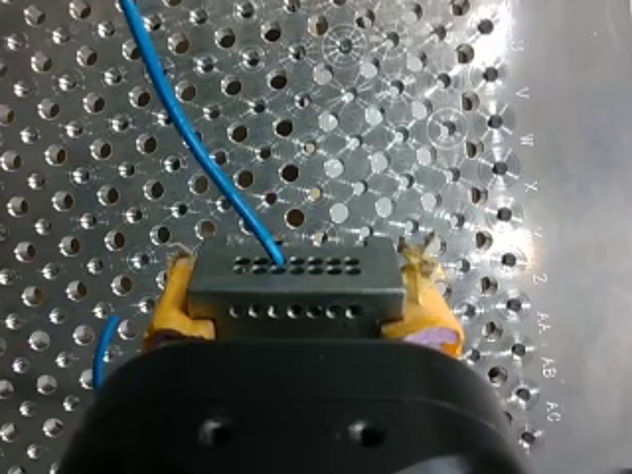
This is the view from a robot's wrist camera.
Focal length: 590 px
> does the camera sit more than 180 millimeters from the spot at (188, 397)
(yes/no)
no
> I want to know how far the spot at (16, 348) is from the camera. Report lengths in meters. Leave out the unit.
0.277
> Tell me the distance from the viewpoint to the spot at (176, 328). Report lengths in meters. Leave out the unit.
0.116
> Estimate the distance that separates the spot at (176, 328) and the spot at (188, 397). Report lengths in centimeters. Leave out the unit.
3.8
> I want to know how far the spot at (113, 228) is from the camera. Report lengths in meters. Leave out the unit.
0.268
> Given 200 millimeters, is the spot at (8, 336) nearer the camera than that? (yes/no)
no
